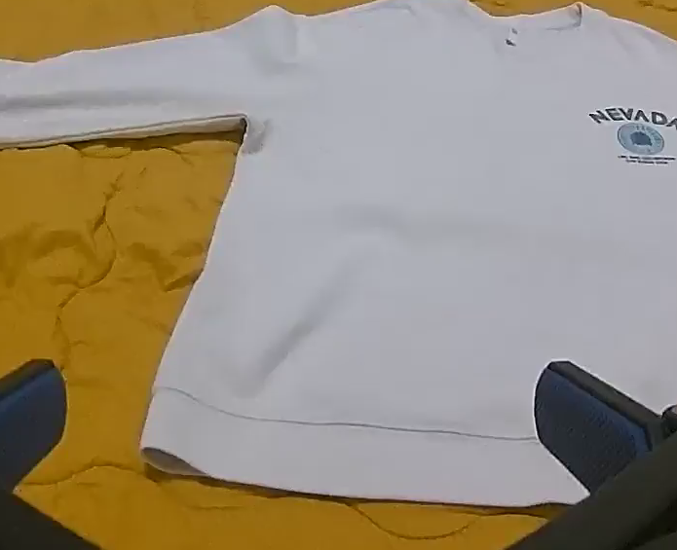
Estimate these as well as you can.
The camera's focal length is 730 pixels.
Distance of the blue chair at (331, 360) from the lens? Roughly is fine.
I don't see a blue chair.
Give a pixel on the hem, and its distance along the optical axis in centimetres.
(346, 422), 41 cm
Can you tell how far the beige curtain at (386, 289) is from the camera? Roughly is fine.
I don't see the beige curtain anywhere in the frame.
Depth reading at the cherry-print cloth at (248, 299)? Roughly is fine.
This photo doesn't show any cherry-print cloth.
